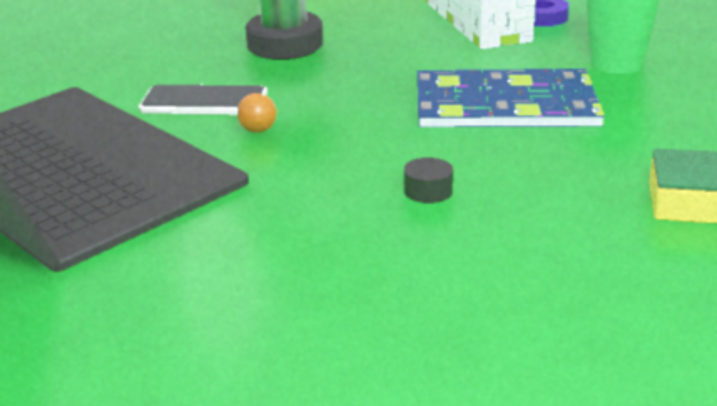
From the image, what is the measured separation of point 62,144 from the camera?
1.106 metres

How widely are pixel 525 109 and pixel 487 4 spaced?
0.697 ft

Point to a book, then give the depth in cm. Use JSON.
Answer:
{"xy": [507, 99], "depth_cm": 118.0}

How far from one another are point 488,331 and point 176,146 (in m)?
0.420

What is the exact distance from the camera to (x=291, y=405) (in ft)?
2.512

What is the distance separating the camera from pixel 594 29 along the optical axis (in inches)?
49.16

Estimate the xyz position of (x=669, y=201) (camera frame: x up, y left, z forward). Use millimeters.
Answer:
(3, -271, 965)

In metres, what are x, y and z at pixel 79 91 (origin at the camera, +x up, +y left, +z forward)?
(0.132, 0.330, 1.231)

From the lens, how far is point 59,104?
1199 mm

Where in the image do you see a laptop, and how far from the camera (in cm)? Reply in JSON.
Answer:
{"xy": [40, 149], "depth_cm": 109.7}

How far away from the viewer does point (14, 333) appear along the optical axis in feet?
2.760

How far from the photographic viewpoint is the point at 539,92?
1.194 meters

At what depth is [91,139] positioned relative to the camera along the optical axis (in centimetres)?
111.7

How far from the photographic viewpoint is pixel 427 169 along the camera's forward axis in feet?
3.327
